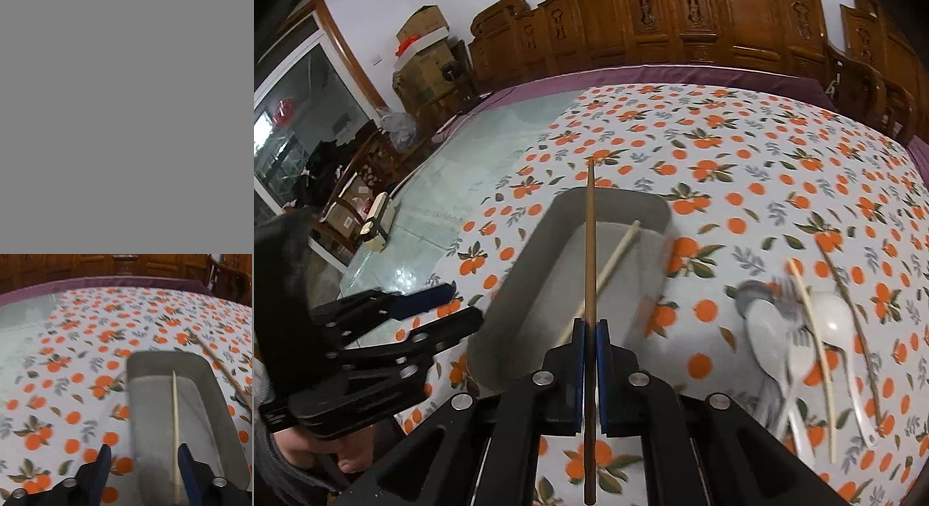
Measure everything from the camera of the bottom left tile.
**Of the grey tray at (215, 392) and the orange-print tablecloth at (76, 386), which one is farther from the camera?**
The orange-print tablecloth, it's more distant.

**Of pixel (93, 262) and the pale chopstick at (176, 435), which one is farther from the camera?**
Pixel (93, 262), it's more distant.

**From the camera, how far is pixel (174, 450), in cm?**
20.5 cm, roughly.

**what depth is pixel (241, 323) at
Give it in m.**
0.468 m from the camera.

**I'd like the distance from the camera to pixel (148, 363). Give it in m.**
That's 0.268 m.

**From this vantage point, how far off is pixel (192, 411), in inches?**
I'd estimate 9.6 in.

